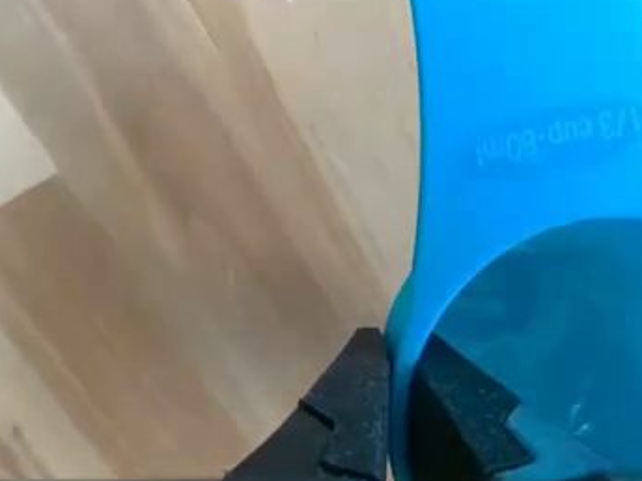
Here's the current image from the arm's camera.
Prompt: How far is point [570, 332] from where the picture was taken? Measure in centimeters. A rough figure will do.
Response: roughly 12 centimeters

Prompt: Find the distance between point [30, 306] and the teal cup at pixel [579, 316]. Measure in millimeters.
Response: roughly 121 millimeters

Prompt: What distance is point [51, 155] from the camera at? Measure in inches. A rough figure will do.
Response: roughly 5 inches

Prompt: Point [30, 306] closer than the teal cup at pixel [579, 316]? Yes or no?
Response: no

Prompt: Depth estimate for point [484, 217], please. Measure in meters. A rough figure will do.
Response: roughly 0.09 meters

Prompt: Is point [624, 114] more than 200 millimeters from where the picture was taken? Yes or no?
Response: no

